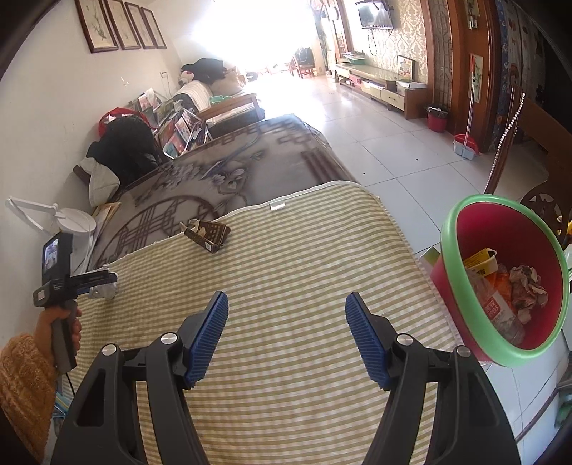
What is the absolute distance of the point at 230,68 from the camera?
2534 millimetres

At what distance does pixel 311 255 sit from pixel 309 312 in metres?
0.077

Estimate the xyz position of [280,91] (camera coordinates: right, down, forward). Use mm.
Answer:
(-108, -2671, 3276)

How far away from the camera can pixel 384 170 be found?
1441 millimetres

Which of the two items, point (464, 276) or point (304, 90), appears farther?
point (304, 90)

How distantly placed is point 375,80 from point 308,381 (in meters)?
3.041

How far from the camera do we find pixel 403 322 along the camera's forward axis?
20.5 cm

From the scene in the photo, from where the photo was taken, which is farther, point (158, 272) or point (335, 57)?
point (335, 57)

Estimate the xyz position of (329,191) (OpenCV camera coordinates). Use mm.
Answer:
(71, -83, 352)

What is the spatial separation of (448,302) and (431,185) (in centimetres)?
141.9

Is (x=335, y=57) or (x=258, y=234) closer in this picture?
(x=258, y=234)

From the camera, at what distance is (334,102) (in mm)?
2467

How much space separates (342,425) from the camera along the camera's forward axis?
156mm

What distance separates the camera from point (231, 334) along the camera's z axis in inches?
9.71

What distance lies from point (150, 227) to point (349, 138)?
1875 millimetres

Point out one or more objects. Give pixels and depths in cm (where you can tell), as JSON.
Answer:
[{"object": "brown carton", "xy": [209, 234], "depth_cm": 33.8}, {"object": "striped cloth", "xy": [304, 272], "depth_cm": 27.5}, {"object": "red bin", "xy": [508, 229]}]

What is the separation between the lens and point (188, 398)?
202 mm

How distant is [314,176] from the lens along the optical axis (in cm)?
38.9
